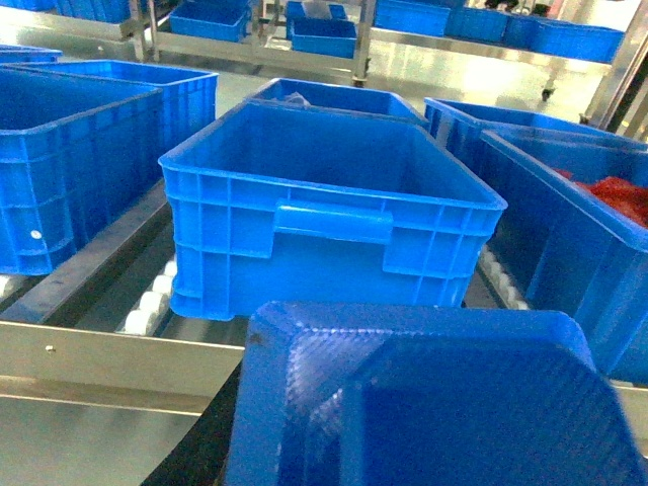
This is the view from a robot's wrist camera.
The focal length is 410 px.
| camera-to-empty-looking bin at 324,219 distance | 358 mm |
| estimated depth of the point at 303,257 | 392 mm |
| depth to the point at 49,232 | 447 mm |
